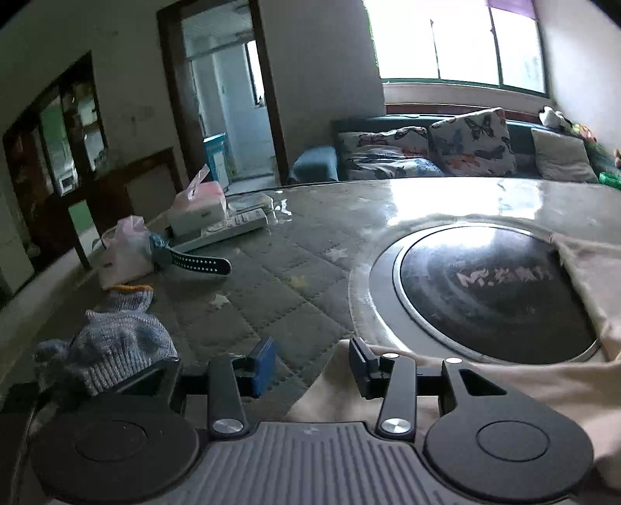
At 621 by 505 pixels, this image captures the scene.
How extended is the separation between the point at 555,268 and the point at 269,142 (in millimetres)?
3519

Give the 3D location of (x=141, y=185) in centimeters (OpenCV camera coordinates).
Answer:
(-130.7, -67.4, 183.6)

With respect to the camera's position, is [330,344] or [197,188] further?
[197,188]

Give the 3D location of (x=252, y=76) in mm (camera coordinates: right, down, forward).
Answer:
(-731, -2385, 2834)

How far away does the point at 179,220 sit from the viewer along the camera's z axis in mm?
373

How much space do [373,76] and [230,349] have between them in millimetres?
2027

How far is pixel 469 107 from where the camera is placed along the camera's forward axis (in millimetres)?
1881

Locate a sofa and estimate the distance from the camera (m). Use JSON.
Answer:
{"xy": [525, 150], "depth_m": 1.554}

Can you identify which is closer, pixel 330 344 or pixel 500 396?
pixel 500 396

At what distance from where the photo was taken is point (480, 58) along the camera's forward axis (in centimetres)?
180.7

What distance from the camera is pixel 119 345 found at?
148 millimetres

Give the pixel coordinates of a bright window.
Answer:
[458,42]

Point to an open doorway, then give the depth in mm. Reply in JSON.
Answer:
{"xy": [229, 97], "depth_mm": 3060}

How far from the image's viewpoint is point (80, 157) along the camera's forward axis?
1916 millimetres

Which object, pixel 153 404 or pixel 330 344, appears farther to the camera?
pixel 330 344

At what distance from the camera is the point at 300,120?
1.789 meters

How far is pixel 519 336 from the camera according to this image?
17.1cm

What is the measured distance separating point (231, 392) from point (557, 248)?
34.8 cm

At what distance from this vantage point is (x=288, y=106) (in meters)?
1.738

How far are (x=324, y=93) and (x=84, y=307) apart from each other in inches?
75.69
